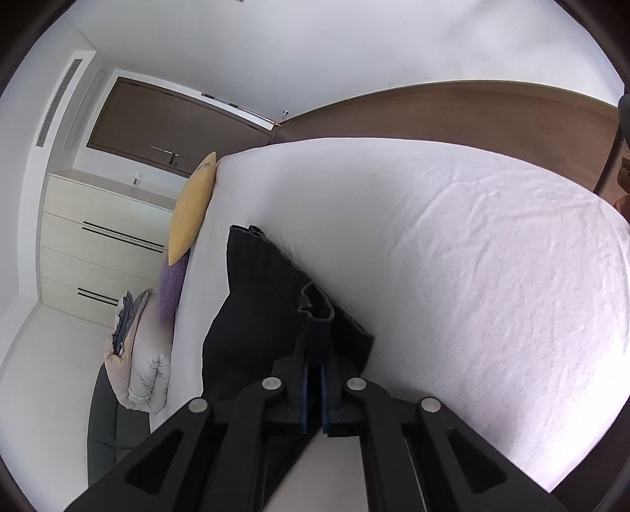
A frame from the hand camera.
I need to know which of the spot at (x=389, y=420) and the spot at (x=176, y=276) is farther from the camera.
The spot at (x=176, y=276).

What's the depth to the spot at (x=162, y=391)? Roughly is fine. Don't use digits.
One hundred five centimetres.

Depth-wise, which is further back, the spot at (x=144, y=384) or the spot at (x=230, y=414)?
The spot at (x=144, y=384).

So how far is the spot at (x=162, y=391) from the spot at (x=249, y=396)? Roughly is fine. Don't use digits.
One hundred forty-three centimetres.

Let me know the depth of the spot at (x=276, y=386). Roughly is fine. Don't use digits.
Eight centimetres.

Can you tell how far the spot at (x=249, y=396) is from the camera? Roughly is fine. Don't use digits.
Seven centimetres.

